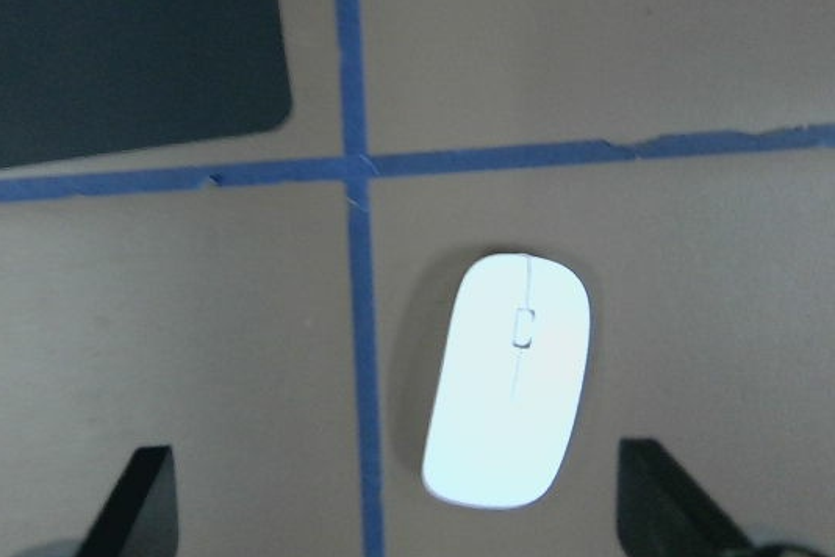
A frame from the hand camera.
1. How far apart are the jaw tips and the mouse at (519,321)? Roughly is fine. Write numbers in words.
fifteen centimetres
